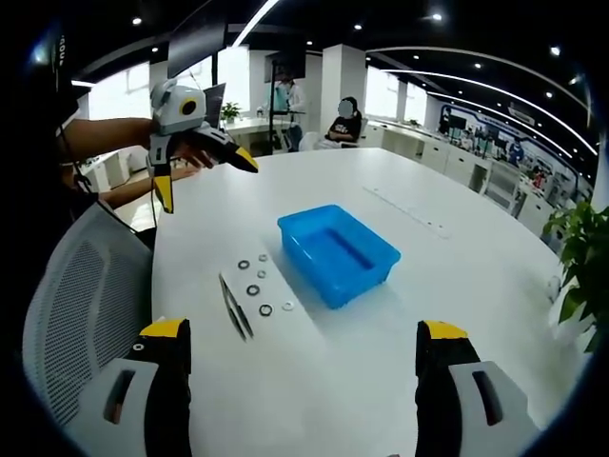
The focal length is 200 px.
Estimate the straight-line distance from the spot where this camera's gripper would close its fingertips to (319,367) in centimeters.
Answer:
10.5

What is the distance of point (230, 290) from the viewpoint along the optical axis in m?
0.266

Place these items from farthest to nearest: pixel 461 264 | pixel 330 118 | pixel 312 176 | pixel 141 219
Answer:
pixel 330 118, pixel 141 219, pixel 312 176, pixel 461 264

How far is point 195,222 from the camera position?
40.3 centimetres

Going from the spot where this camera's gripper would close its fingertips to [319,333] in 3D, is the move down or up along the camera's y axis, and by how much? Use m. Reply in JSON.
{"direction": "down", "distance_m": 0.060}

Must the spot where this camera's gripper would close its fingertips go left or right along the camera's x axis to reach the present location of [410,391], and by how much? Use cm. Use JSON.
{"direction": "right", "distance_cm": 11.3}

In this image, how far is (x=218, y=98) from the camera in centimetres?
68.4

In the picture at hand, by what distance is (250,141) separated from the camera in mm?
2416

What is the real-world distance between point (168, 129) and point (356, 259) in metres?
0.353

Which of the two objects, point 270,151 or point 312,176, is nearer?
point 312,176

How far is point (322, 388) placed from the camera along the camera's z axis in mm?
164

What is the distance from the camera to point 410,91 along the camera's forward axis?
4283 mm

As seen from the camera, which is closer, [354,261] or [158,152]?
[158,152]

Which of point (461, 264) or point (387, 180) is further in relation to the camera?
point (387, 180)

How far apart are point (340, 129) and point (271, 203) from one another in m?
2.109

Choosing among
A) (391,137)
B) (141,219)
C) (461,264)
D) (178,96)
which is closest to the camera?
(178,96)

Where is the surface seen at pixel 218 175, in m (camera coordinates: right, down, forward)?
(-0.308, -0.201, 0.643)

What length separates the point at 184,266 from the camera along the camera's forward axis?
29.5cm

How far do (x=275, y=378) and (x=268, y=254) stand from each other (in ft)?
0.663

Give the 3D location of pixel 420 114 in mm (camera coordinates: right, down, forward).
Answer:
(3545, -3670, 4734)

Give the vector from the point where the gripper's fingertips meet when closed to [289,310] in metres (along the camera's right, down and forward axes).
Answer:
(-0.025, 0.039, 0.121)

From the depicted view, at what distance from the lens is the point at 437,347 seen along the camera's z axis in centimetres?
6.8

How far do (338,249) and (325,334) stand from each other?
6.23 inches

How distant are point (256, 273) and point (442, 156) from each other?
8.742 feet

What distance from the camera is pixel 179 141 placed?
0.243 metres

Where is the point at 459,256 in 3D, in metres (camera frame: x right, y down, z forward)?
(0.327, 0.051, 0.337)

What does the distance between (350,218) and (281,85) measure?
6.348 feet
